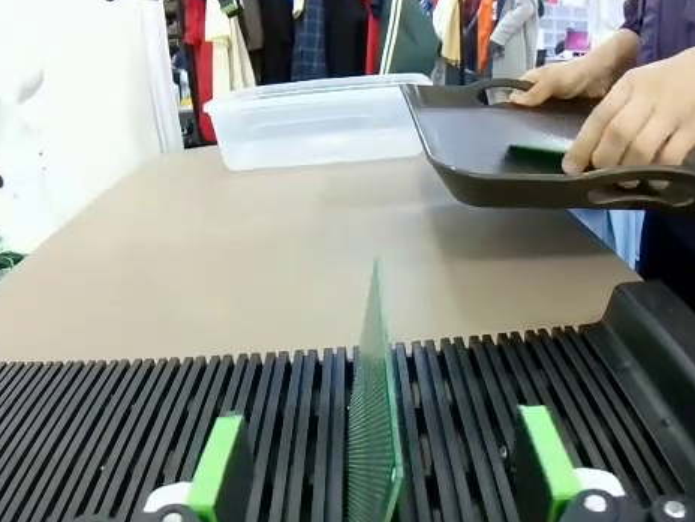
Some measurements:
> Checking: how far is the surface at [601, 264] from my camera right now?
~38.8 cm
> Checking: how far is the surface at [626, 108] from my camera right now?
~33.4 cm
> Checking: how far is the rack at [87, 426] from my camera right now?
~24.5 cm
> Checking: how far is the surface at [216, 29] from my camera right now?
~183.8 cm
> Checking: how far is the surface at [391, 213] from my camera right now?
~54.0 cm
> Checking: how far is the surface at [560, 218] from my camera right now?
~48.9 cm
